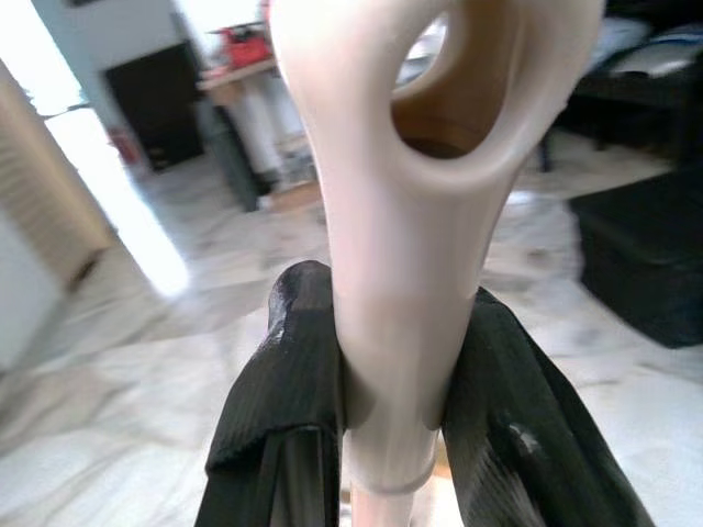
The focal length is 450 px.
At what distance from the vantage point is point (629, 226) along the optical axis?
0.944 metres

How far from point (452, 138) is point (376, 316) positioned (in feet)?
0.088

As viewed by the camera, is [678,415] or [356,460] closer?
[356,460]

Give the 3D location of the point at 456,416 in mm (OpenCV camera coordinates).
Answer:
(17, 25, 72)

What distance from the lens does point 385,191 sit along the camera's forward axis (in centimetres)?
5.3

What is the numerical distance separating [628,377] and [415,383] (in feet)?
3.374

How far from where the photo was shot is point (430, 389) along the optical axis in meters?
0.073

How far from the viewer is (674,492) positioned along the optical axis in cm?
75.5

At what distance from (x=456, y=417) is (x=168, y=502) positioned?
1.126m

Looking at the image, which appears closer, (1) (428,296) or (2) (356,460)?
(1) (428,296)

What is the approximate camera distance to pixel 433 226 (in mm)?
55

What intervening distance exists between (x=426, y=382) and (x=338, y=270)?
0.080ft

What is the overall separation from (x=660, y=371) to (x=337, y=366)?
3.495ft

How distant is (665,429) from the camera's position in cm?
81.9

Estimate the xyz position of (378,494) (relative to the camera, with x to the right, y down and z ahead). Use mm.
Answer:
(6, 53, 100)

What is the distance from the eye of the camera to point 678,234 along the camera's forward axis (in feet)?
2.926

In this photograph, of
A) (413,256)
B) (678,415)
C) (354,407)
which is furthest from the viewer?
(678,415)

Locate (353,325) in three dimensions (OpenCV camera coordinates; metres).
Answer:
(0.000, 0.009, 0.066)

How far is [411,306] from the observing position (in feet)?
0.199

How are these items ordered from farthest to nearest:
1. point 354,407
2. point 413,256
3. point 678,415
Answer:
1. point 678,415
2. point 354,407
3. point 413,256

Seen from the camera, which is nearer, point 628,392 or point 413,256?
point 413,256

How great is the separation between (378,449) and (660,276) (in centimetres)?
97.8

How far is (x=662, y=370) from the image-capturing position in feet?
2.950
